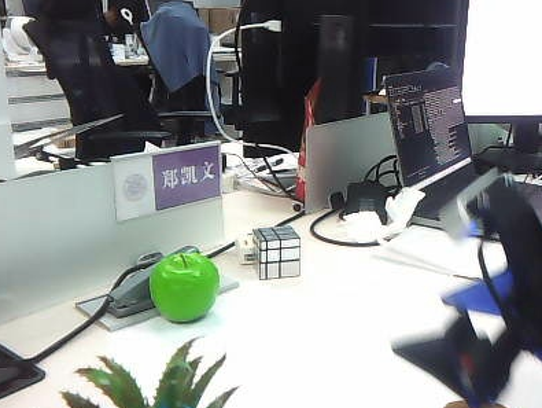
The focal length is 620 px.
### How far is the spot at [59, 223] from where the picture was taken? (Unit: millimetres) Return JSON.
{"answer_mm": 800}

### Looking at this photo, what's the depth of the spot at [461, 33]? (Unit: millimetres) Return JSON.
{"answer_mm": 1328}

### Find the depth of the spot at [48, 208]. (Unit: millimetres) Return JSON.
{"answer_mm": 787}

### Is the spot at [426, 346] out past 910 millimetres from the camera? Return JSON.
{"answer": false}

